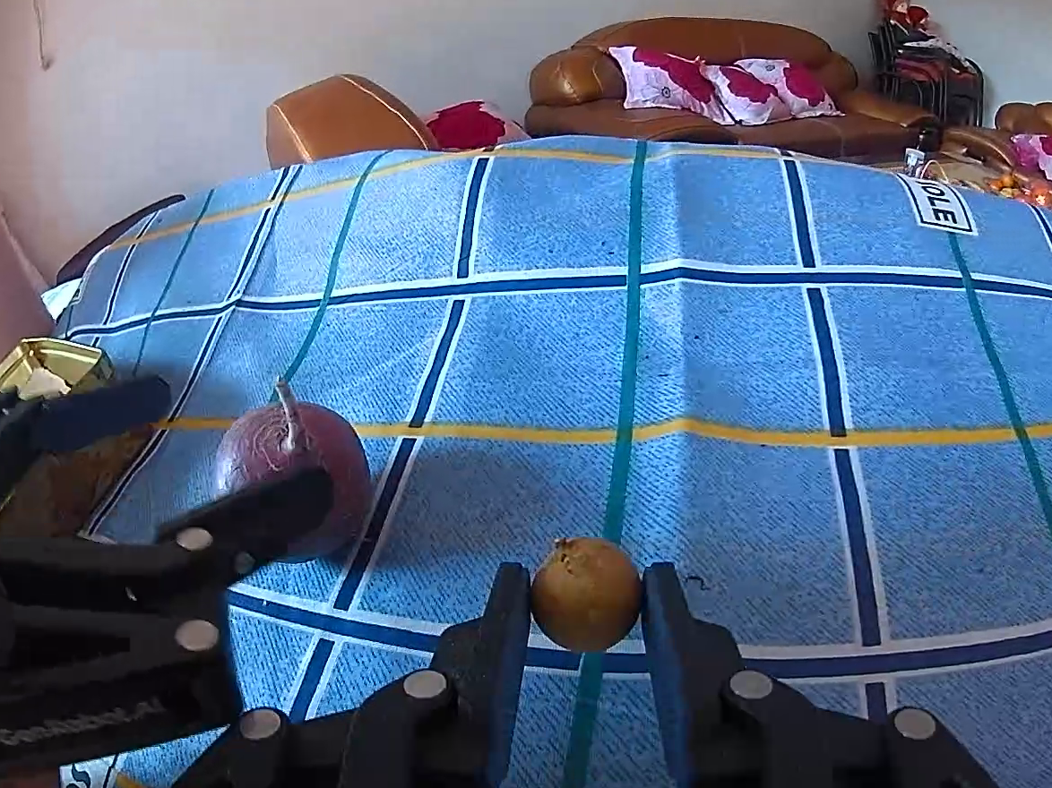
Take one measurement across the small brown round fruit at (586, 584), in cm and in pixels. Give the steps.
Actual size ≈ 2.5 cm
Edges: (586, 537), (586, 654)
Apparent size = 654 − 537 = 117 px
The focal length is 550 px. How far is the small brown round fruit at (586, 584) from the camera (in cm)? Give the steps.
Distance = focal length × actual size ÷ apparent size = 550 × 2.5 ÷ 117 = 11.8 cm
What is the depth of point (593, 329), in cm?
21.9
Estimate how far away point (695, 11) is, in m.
2.250
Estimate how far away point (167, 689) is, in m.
0.064
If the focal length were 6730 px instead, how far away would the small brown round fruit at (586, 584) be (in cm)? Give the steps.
Distance = focal length × actual size ÷ apparent size = 6730 × 2.5 ÷ 117 = 143.8 cm
